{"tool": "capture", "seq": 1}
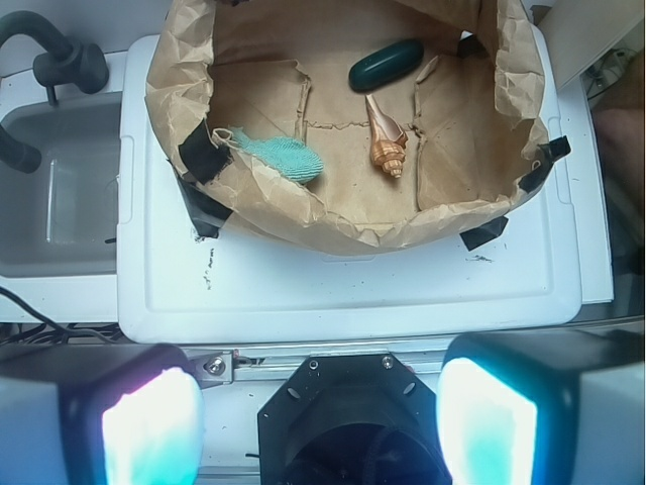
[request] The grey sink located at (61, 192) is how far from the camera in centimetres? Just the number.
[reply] 37.9
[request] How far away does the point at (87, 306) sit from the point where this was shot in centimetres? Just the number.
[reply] 30.6
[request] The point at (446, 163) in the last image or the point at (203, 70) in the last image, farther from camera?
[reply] point at (446, 163) in the last image
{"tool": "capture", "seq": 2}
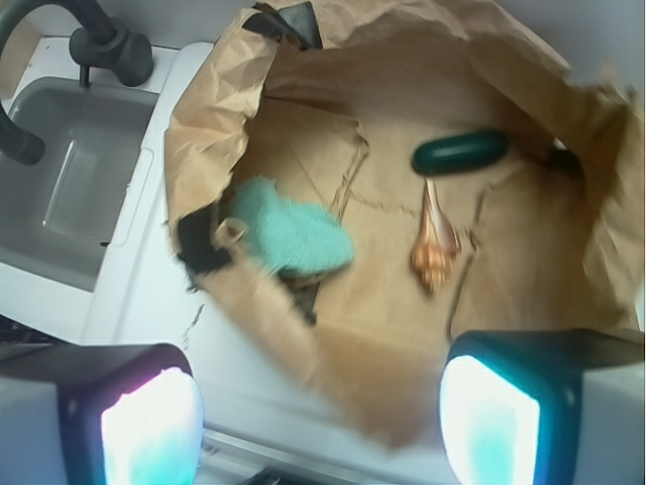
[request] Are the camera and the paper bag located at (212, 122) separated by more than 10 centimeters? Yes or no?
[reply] Yes
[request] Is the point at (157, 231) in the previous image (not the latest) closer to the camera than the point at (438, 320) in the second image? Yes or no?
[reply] No
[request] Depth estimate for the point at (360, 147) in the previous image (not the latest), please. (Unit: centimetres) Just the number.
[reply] 29.4
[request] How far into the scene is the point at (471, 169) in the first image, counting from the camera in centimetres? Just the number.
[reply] 28.4
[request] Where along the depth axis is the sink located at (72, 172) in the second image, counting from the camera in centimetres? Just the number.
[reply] 35.1
